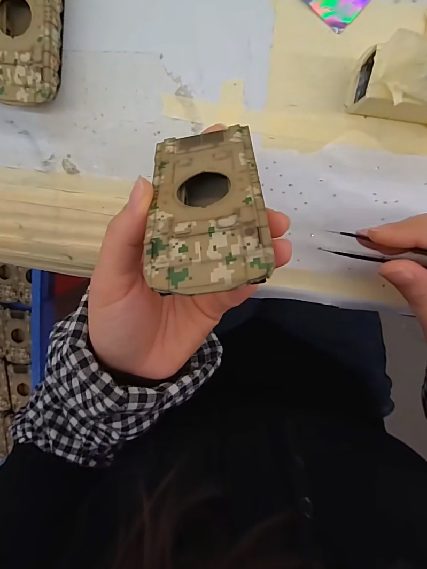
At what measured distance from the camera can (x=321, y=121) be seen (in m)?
0.217

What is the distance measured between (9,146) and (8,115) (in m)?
0.022

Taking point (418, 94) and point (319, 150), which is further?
point (319, 150)

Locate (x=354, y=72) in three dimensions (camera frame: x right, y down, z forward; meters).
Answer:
(0.092, -0.139, 0.208)

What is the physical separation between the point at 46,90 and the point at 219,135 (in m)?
0.130

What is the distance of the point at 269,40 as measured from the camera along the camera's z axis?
8.16 inches

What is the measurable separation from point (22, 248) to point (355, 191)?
0.246 m

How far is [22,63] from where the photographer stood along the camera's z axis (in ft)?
0.653

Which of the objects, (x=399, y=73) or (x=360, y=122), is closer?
(x=399, y=73)

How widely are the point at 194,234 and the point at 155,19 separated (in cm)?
17.9

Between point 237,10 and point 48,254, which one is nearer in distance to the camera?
point 237,10

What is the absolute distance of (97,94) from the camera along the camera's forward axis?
0.728 ft

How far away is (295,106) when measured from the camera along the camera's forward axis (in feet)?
0.709

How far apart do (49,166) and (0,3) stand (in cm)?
10.5

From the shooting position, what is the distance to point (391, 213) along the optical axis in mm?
228

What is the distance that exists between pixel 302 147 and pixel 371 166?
0.047m

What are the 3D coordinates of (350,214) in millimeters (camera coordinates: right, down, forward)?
(94, -49, 229)

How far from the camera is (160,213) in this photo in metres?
0.142

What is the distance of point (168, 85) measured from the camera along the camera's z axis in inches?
8.56

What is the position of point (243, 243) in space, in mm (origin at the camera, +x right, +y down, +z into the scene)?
(11, -16, 125)

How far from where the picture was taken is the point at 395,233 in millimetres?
179
